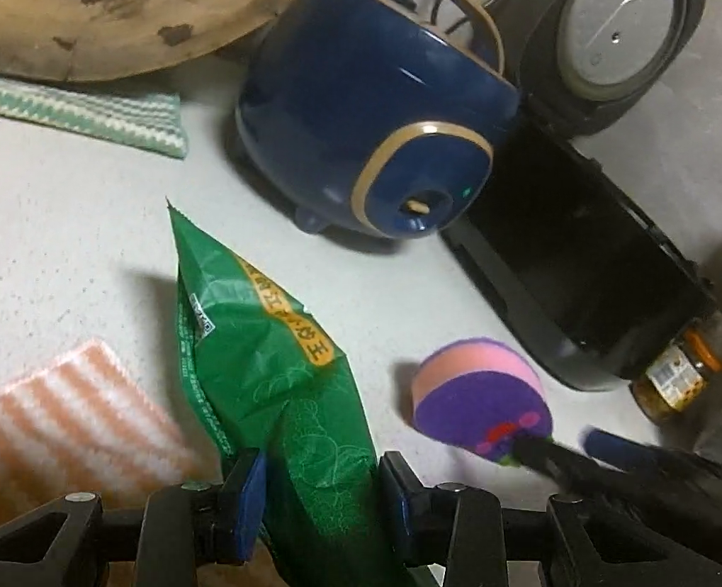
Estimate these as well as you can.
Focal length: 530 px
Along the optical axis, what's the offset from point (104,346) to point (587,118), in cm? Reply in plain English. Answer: Subtracting the depth of point (104,346) from that of point (587,118) gives 41.4 cm.
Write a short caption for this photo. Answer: A gripper reaches around a green packet on a white counter with a dark blue appliance behind it.
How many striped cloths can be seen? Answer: two
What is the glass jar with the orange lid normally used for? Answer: storing food
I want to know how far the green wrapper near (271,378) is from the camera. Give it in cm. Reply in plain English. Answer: The green wrapper near (271,378) appears at a camera distance of 14.9 cm.
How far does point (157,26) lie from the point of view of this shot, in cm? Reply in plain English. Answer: From the viewpoint of this photo, point (157,26) is 36.1 cm away.
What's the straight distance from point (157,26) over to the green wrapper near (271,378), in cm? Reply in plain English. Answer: Between point (157,26) and the green wrapper near (271,378), the distance is 34.6 cm.
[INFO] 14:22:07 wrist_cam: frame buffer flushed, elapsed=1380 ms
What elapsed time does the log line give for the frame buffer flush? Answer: 1380 ms
